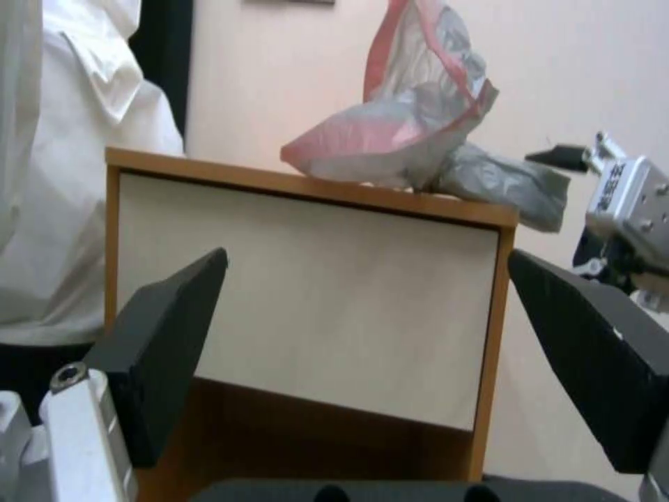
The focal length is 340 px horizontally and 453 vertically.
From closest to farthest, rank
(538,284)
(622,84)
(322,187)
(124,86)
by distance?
(538,284), (322,187), (124,86), (622,84)

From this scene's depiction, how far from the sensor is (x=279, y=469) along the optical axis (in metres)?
0.575

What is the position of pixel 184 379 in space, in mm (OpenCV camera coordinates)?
(-41, 26, 93)

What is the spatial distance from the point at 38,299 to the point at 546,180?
504mm

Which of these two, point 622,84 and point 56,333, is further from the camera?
point 622,84

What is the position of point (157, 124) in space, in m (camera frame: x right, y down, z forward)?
(-0.285, -0.154, 0.547)

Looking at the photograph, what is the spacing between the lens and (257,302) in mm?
323

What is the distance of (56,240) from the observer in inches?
13.24

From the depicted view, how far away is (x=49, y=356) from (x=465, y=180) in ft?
1.450

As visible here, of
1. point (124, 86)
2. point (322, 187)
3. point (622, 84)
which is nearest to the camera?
point (322, 187)

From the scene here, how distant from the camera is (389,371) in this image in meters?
0.322

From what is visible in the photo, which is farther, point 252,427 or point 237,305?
point 252,427

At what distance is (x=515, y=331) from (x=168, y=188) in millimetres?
600

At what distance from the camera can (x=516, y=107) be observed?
58.9cm

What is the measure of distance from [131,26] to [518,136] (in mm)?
631

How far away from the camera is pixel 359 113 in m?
0.257

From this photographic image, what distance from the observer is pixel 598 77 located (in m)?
0.572

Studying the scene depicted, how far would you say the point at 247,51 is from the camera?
0.621m

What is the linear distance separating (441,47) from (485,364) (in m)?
0.212

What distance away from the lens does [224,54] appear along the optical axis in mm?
625

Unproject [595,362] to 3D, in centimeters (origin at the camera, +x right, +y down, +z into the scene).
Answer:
(6.3, 2.0, 8.1)

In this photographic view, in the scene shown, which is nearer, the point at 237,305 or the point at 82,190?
the point at 237,305

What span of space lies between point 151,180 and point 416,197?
0.245 m
